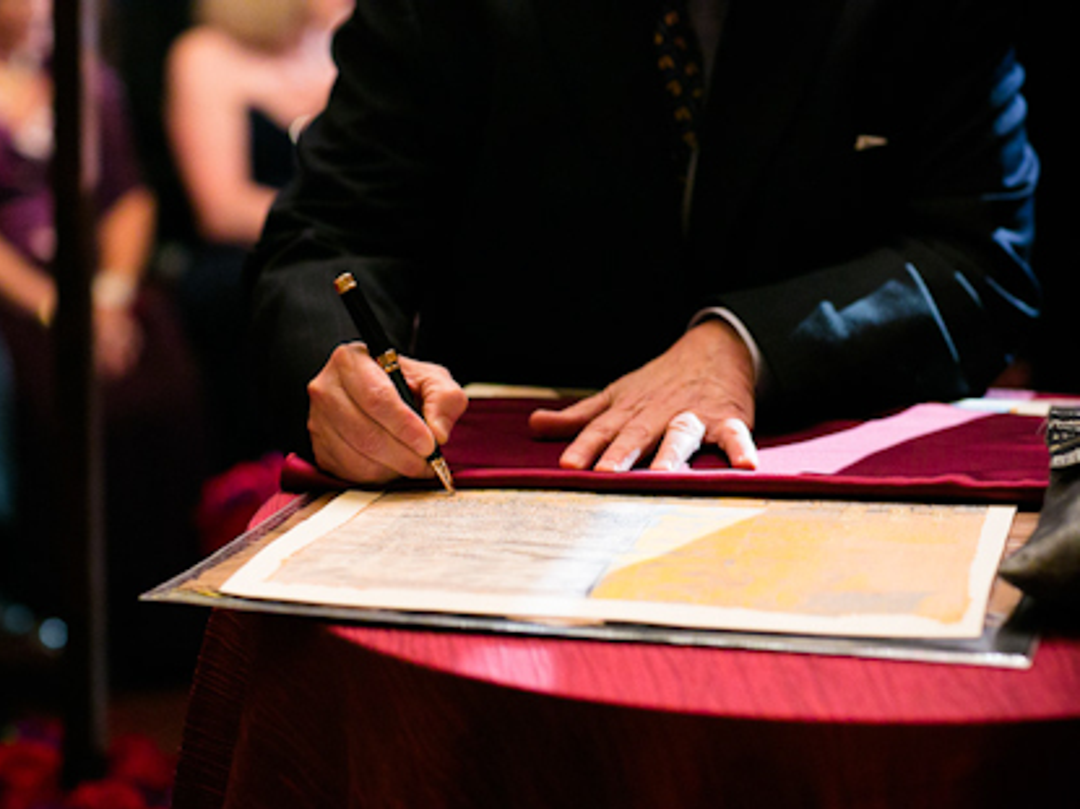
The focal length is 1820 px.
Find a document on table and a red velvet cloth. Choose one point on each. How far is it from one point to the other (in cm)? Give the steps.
Document on table: at (638, 560), depth ≈ 84.0 cm
Red velvet cloth: at (886, 472), depth ≈ 95.4 cm
Offset in the image plane ≈ 14.8 cm
Depth offset = 95.4 - 84.0 = 11.4 cm
Total distance = √(offset in the image plane² + depth offset²) = √(14.8² + 11.4²) = 18.7 cm
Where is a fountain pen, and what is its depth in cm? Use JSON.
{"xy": [386, 360], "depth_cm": 98.6}
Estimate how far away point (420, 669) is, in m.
0.773
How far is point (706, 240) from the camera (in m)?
1.225
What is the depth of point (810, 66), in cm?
118.5
